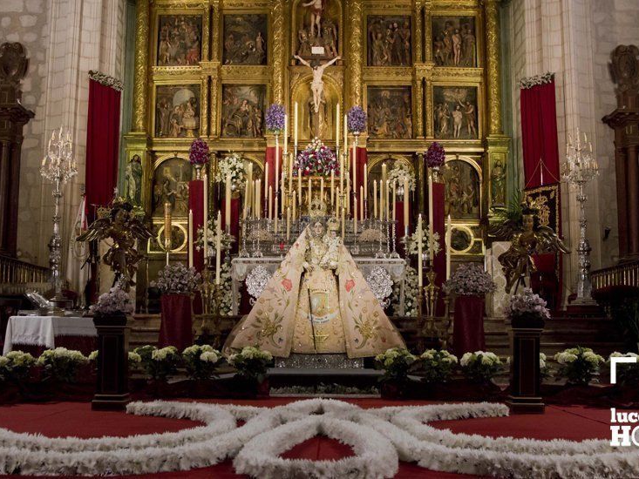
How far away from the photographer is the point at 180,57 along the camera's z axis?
1549 centimetres

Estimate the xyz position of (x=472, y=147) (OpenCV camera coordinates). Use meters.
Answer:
(3.07, -1.85, 14.96)

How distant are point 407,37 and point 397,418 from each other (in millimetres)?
12332

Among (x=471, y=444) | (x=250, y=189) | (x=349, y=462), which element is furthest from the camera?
(x=250, y=189)

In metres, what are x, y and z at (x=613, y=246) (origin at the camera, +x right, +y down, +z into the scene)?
(5.05, 0.11, 12.76)

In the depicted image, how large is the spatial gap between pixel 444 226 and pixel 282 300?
20.7 feet

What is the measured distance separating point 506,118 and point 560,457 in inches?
502

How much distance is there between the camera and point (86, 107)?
43.8ft

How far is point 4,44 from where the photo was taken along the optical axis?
13.3 meters

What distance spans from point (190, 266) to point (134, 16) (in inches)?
358

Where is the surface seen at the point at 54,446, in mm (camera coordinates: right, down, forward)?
(-1253, 979, 3538)

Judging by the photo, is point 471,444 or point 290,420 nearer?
point 471,444

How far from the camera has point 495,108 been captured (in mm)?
14938

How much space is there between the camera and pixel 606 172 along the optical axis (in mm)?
12929

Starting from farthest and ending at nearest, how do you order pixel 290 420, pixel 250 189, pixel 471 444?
pixel 250 189, pixel 290 420, pixel 471 444

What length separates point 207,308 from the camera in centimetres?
880

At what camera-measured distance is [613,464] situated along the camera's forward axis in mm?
3218

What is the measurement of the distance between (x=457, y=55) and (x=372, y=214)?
4005 mm

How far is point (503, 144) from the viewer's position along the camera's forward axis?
14.7m

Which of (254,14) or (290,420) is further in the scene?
(254,14)

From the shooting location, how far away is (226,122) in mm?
15257

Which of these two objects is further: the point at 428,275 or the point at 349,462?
the point at 428,275

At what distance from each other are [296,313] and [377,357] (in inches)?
52.3
